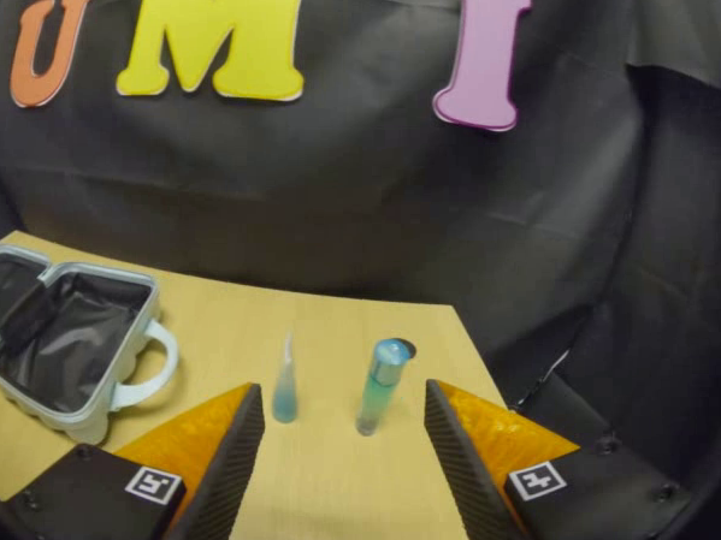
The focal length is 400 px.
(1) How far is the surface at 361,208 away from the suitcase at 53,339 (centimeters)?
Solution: 55.4 cm
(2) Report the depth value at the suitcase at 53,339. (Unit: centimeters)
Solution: 42.4 cm
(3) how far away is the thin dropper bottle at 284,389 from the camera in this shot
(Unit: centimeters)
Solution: 38.3 cm
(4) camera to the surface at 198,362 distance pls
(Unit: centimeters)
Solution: 48.5 cm
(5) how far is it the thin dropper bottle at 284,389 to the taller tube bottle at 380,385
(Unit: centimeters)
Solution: 10.1 cm
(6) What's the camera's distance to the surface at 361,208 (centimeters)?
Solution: 62.4 cm
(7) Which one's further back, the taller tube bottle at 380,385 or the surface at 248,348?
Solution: The surface at 248,348
